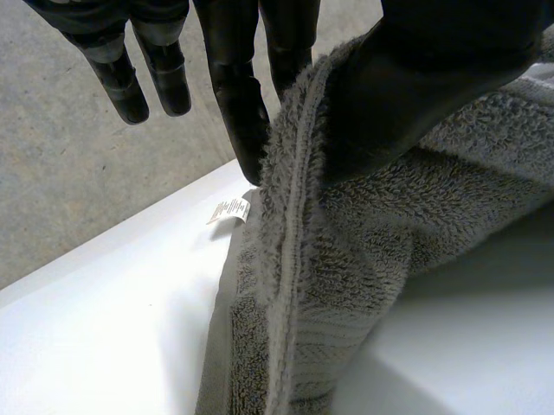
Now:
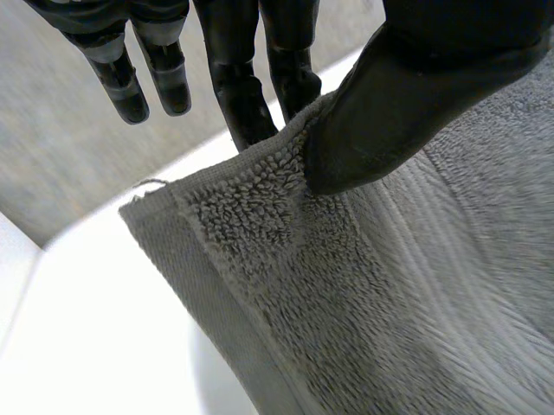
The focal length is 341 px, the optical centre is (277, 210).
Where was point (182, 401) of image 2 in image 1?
out of view
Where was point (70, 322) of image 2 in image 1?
out of view
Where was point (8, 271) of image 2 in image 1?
out of view
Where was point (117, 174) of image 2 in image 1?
[23, 253]
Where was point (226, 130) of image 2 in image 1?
[149, 207]
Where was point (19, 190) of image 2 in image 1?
out of view
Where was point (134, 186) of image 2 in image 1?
[43, 265]
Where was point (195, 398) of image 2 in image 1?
out of view
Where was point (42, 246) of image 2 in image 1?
out of view
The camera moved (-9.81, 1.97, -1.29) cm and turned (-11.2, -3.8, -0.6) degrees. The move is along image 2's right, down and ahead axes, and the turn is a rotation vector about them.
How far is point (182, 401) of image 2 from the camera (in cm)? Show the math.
In image 1: out of view, so can't triangulate
Depth: about 26.1 cm
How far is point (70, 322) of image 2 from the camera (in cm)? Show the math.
In image 1: out of view, so can't triangulate
Depth: about 37.5 cm
